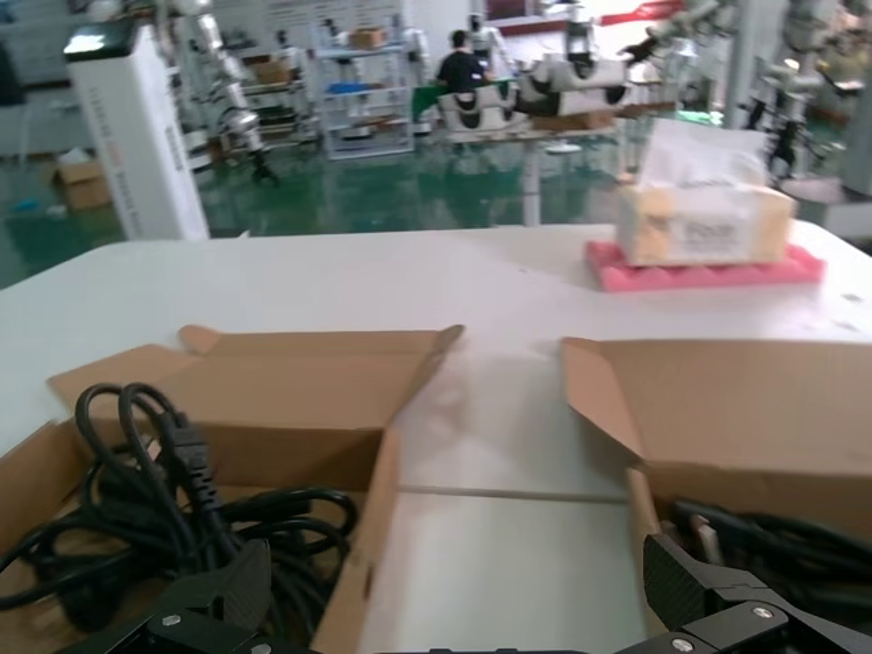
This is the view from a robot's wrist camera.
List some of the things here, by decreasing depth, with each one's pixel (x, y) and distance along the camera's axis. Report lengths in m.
white metal shelf: [252, 90], 6.068 m
brown cardboard box: [266, 72], 6.025 m
white metal shelf: [368, 151], 5.793 m
white metal shelf: [334, 53], 5.611 m
brown cardboard box: [364, 38], 5.513 m
brown cardboard box: [83, 185], 4.757 m
brown cardboard box: [602, 119], 1.728 m
pink foam tray: [606, 259], 0.620 m
tissue pack: [701, 195], 0.544 m
brown cardboard box: [273, 410], 0.382 m
brown cardboard box: [780, 428], 0.314 m
black power cable: [156, 493], 0.285 m

